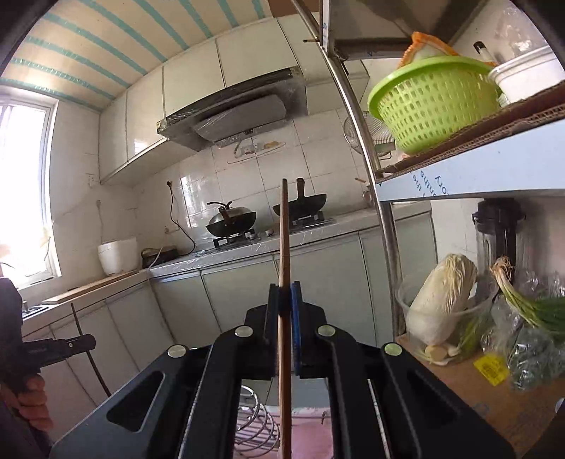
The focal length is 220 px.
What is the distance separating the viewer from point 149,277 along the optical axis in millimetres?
1080

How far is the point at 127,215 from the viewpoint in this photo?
5.203ft

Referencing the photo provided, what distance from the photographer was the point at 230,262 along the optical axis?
1.001m

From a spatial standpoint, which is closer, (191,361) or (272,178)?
(191,361)

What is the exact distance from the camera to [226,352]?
6.8 centimetres

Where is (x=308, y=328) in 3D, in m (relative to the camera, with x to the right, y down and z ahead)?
(0.010, 0.040, 0.084)

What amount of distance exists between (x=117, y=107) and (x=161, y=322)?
1.721 m

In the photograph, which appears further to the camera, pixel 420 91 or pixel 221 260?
pixel 221 260

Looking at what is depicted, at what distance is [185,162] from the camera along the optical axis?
1.569m

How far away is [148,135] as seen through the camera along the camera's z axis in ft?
3.823

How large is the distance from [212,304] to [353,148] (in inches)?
52.12

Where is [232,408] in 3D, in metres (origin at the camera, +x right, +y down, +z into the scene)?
(-0.015, 0.051, 0.047)

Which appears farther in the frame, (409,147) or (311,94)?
(311,94)

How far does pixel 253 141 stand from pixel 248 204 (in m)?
0.470

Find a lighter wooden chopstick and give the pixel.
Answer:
[284, 247]

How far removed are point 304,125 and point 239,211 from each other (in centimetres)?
78.3

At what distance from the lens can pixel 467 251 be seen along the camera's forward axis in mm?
597

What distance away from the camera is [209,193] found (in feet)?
5.140
